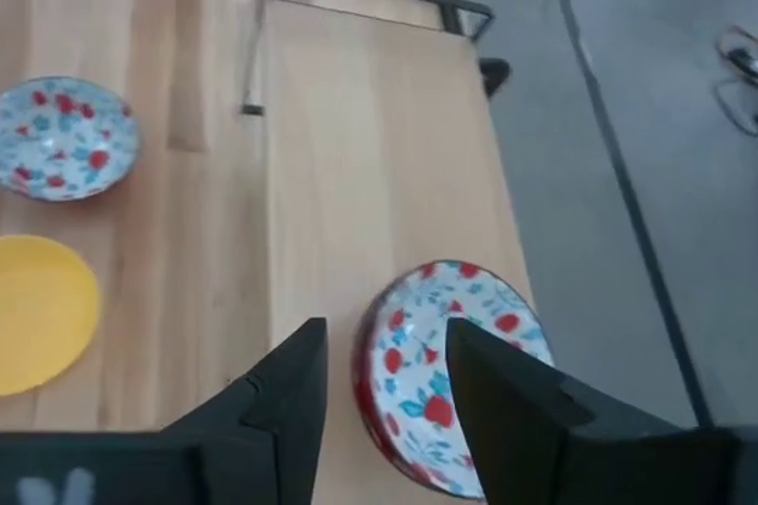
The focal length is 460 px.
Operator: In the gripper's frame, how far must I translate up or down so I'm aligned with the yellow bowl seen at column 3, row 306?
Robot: Down: 11.3 cm
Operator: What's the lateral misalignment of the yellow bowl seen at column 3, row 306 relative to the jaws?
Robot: Left: 28.7 cm
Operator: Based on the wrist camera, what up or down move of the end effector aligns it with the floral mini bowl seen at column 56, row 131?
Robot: Up: 1.6 cm
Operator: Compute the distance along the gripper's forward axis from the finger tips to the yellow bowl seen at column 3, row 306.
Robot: 23.4 cm
